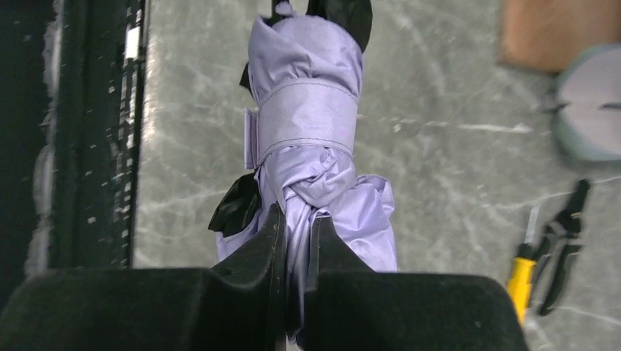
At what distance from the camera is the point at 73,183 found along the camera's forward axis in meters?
0.276

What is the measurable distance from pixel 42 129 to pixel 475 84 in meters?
0.439

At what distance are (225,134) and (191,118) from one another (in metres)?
0.034

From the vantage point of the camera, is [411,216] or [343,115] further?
[411,216]

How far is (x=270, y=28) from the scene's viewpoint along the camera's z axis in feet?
0.462

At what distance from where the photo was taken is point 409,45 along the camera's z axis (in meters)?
0.355

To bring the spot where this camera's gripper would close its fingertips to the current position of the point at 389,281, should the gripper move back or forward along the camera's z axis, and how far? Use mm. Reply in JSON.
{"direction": "back", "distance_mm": 116}

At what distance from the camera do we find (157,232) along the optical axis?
29.0 centimetres

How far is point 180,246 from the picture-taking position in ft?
0.965

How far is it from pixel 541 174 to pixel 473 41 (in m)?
0.182

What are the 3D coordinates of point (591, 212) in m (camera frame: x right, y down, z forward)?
(0.349, 0.049, 0.398)

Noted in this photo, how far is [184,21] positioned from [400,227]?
0.988 ft

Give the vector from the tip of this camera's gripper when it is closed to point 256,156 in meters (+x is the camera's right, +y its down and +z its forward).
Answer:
(-0.024, -0.027, 0.008)

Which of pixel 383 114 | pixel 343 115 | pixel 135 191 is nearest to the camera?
pixel 343 115

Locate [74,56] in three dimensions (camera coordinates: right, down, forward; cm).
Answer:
(-21.6, -10.5, 28.1)

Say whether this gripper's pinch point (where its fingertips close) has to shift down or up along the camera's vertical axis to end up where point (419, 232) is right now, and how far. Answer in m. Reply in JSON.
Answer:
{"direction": "down", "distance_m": 0.046}

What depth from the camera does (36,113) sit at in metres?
0.270

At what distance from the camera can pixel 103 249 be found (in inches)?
10.99

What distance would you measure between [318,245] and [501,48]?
39.3 cm

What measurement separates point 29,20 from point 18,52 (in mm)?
29

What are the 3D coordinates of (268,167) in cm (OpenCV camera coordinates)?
(-2.1, -0.3, 13.9)

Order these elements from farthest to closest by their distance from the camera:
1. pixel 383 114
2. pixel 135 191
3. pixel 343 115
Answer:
pixel 383 114, pixel 135 191, pixel 343 115

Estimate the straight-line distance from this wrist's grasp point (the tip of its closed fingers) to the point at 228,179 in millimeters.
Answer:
176

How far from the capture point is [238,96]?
1.023ft

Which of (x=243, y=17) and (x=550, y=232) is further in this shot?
(x=550, y=232)

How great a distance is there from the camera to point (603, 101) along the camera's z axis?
0.393 m

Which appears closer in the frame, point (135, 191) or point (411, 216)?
point (135, 191)
